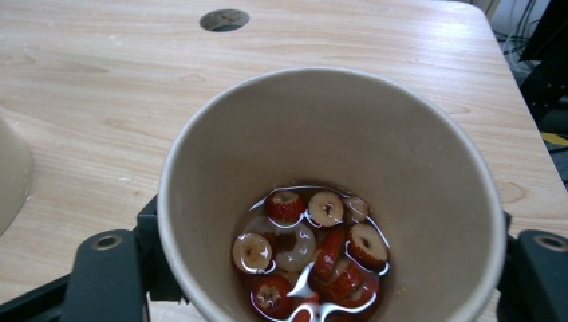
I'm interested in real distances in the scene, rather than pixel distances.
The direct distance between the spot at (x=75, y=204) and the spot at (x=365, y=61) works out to 22cm.
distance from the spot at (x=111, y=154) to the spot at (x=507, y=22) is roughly 176cm
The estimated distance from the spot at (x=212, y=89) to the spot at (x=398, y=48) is 16cm.
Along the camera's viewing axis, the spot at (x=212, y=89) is 22cm out.
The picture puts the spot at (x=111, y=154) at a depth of 18cm.
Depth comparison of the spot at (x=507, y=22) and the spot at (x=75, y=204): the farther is the spot at (x=507, y=22).
